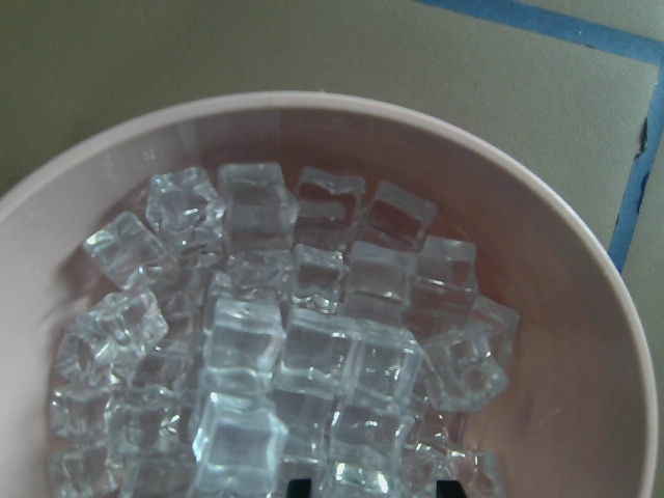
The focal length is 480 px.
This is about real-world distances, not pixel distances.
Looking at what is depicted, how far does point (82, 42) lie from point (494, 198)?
6.68 inches

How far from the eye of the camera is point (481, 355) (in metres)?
0.169

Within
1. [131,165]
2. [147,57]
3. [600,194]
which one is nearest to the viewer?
[131,165]

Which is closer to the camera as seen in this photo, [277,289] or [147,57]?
[277,289]

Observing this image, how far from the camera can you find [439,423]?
18.4 cm

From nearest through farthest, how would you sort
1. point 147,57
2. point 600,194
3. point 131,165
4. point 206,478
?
point 131,165 → point 206,478 → point 147,57 → point 600,194

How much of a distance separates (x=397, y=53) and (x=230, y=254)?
4.46 inches

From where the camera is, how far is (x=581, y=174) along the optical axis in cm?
22.1

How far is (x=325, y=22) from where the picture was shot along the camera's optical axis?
198 mm

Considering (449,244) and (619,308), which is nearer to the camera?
(619,308)

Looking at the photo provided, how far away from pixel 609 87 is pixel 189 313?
8.02 inches

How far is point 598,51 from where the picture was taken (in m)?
0.212

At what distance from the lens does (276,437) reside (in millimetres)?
156

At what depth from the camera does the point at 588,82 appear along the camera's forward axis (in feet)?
0.701

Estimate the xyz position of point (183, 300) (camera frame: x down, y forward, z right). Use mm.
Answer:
(18, 163, -51)

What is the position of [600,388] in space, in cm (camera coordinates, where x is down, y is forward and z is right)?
(4.3, 14.6, 8.2)

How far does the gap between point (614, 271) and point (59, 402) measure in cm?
17.9

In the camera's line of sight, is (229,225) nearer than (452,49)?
Yes

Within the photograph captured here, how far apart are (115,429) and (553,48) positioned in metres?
0.233

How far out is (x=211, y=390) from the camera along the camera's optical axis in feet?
0.520

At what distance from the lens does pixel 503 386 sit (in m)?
0.164

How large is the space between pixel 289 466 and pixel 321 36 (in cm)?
16.6

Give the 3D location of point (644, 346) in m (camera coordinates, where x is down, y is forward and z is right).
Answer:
(0.027, 0.129, 0.084)
